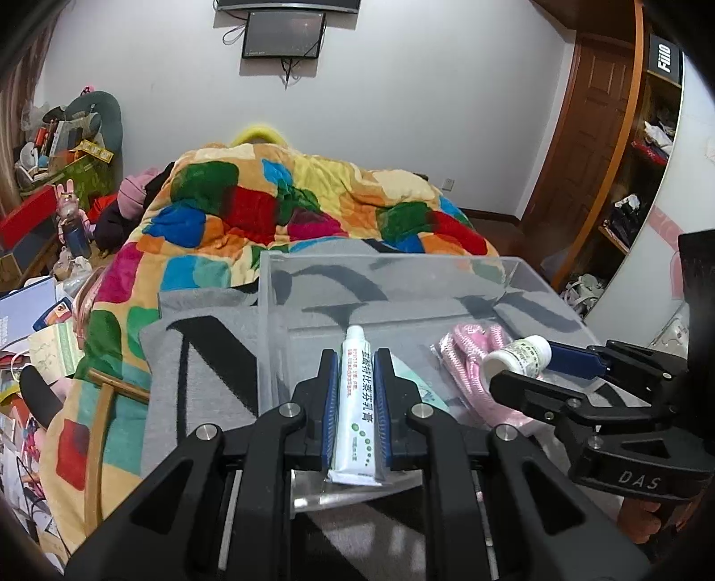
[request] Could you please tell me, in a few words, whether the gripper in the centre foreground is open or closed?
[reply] Closed around an object
[request] The white tube at (x=357, y=402) — depth, in cm? Just the number.
[reply] 9.3
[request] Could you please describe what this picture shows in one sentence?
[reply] Black grippers hold a white tube and a small white bottle over a clear plastic bin on a bed with a colourful patchwork-patterned blanket, in a cluttered bedroom.
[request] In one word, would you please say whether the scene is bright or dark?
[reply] Bright
